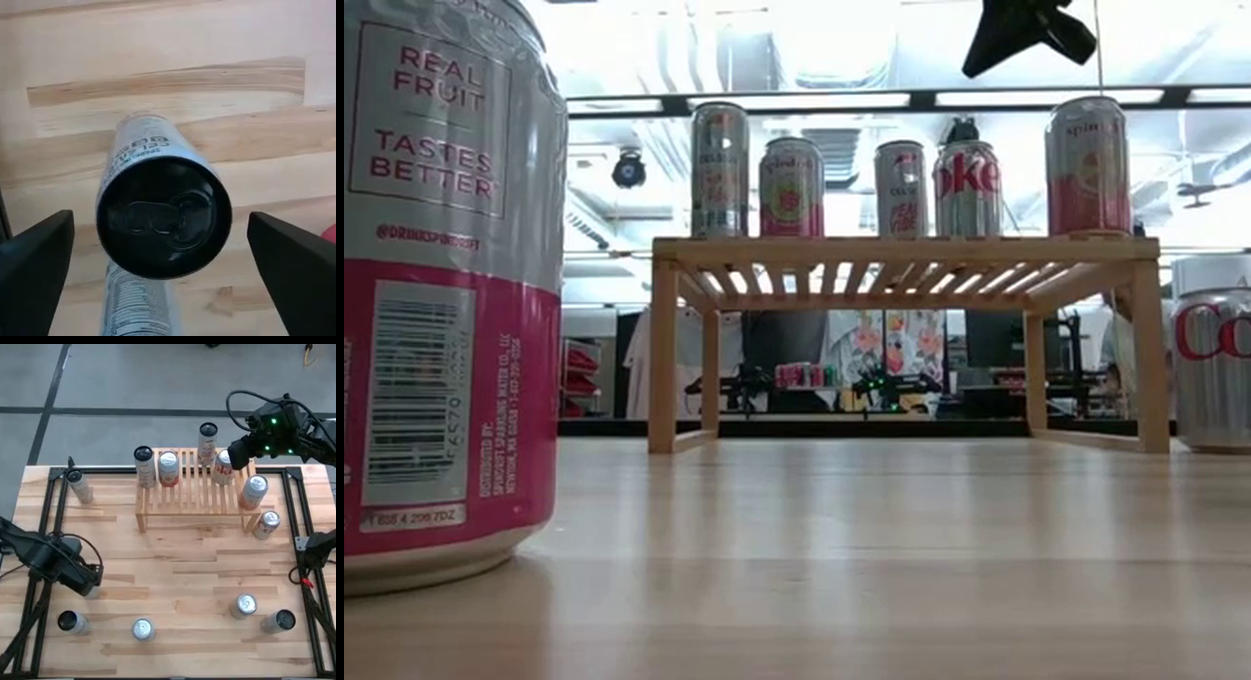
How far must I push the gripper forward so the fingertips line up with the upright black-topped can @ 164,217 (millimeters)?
9
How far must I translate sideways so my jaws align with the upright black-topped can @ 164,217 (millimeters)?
right by 2
